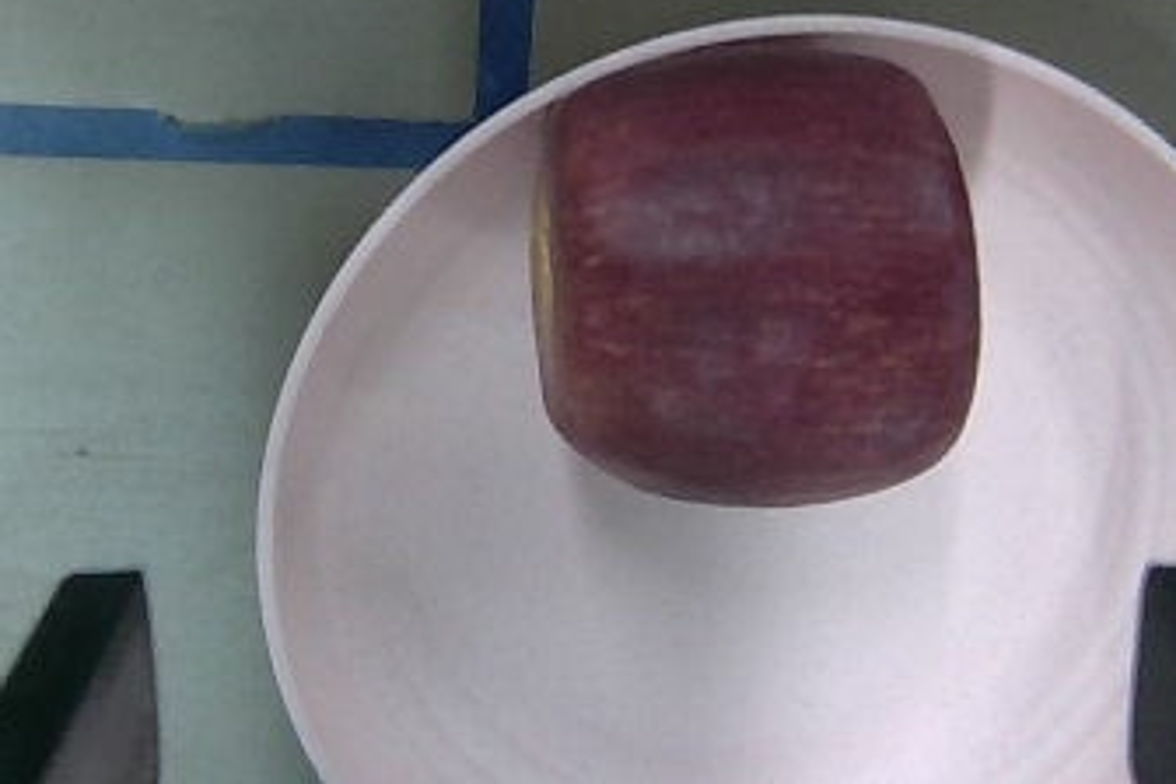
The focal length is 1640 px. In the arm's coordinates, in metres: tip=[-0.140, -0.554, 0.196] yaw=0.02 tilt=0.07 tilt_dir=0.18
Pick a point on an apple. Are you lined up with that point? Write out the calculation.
Apple: at (757, 278)
Spot straight below the gripper: (573, 371)
Error right in the picture ≈ 0.025 m
Error up in the picture ≈ 0.014 m
Picture right, in the arm's axes = (cos(yaw), sin(yaw)) = (cos(0.02), sin(0.02)) = (1.000, 0.020)
Picture up, in the arm's axes = (-sin(yaw), cos(yaw)) = (-0.020, 1.000)
Move = error right × picture right + error up × picture up = 0.025 × (1.000, 0.020) + 0.014 × (-0.020, 1.000) = (0.025, 0.015) m
Target = tip + move = (-0.140, -0.554) + (0.025, 0.015) = (-0.115, -0.539) m
Length of the move = √(0.025² + 0.015²) = 0.029 m
Lined up (within 0.02 m)? 0.029 ≥ 0.02, so no
